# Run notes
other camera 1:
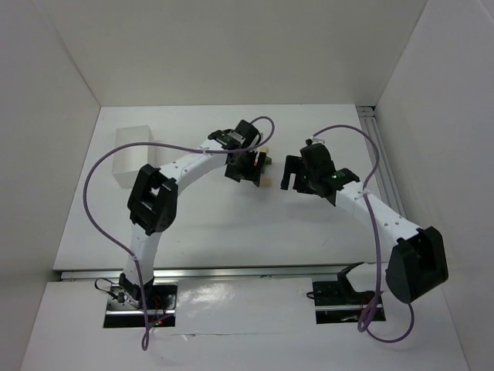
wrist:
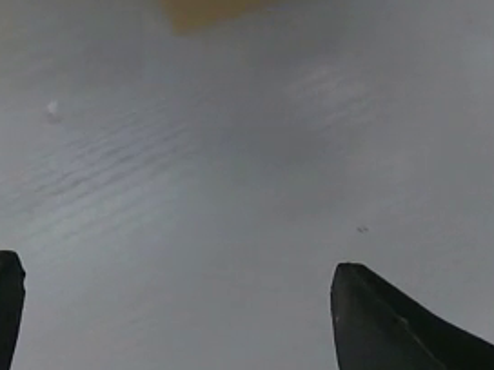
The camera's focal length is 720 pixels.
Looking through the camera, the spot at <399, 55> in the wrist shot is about 22 centimetres away.
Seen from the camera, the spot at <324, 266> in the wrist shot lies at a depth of 25 centimetres.
